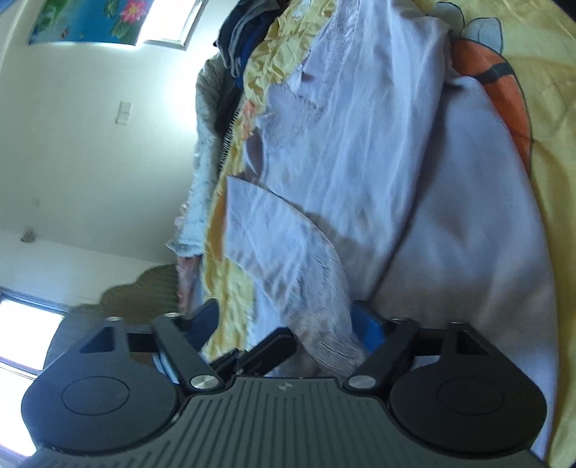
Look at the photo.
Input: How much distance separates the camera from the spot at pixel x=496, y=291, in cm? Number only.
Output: 8
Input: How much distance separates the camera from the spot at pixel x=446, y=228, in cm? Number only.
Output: 11
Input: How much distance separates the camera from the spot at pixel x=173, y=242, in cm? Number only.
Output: 116
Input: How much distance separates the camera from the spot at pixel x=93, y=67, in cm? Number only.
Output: 129
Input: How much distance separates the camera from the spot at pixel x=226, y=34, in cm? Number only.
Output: 52
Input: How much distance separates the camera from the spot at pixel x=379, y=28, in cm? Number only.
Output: 15
